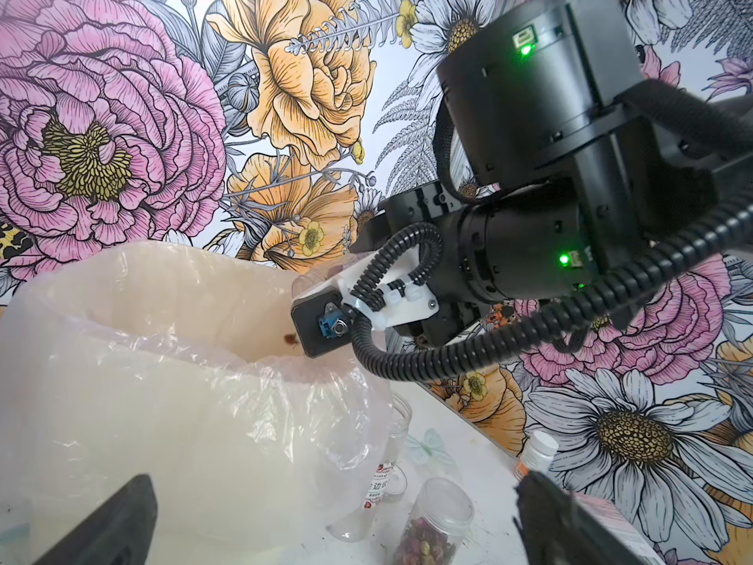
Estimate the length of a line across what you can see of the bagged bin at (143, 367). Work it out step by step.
Physical size ≈ 21.6 cm
Opposite edges: (63, 267), (272, 547)
Size in the image = √((272 - 63)² + (547 - 267)²) = 349 px
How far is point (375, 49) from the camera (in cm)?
67.0
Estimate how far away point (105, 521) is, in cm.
7.4
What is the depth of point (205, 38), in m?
0.496
